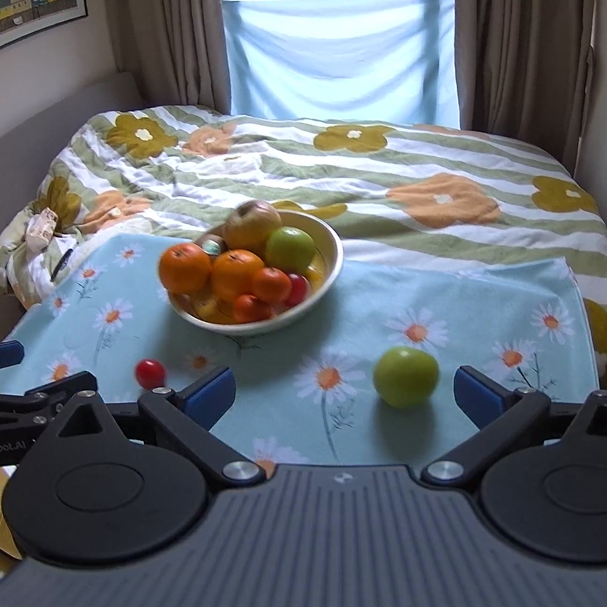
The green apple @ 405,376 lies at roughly 25.1 cm from the camera.
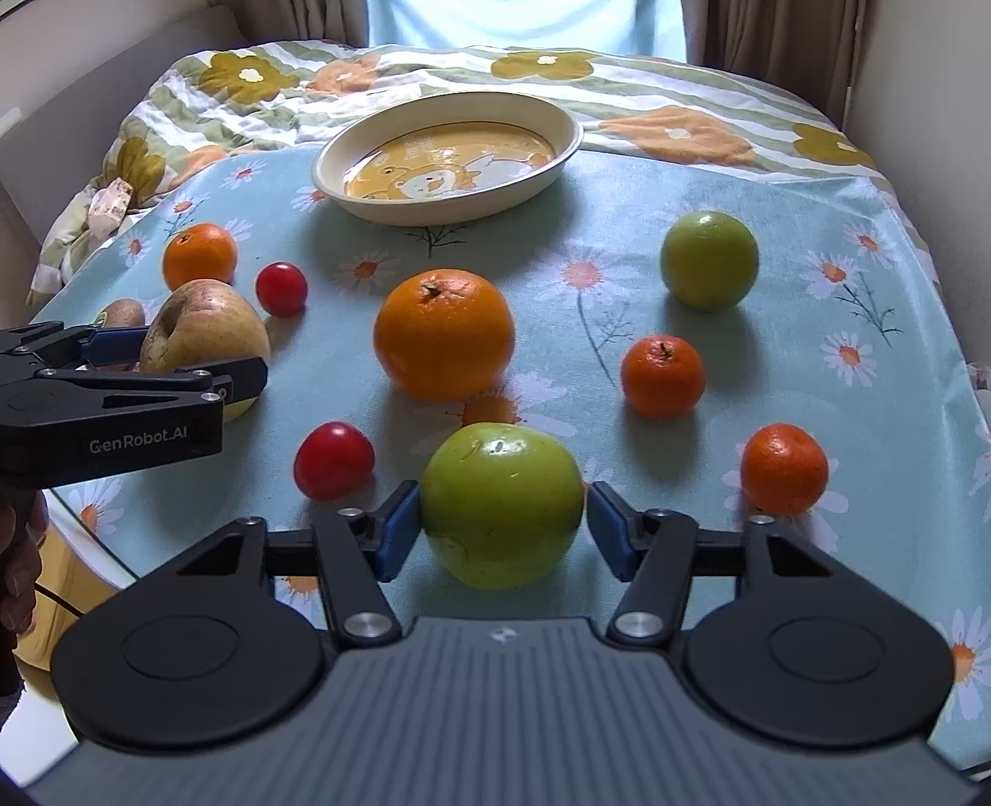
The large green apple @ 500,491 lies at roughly 11.6 cm from the camera.
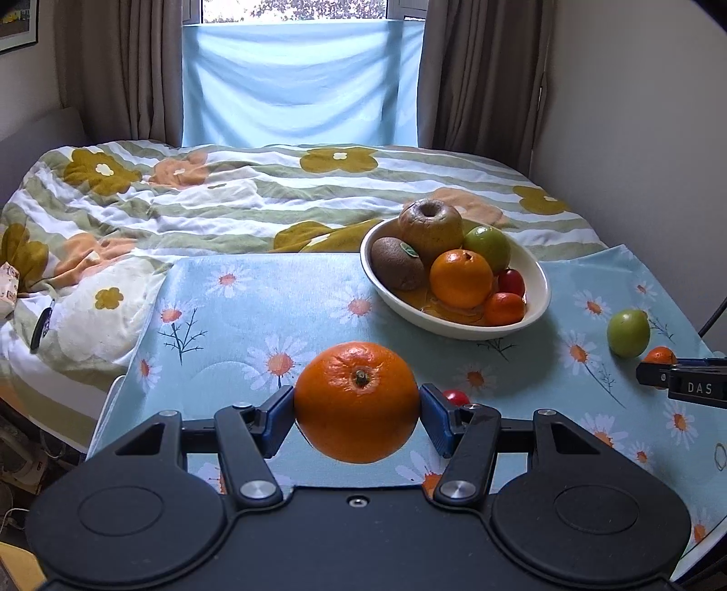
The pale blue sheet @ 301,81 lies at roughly 123.7 cm from the camera.
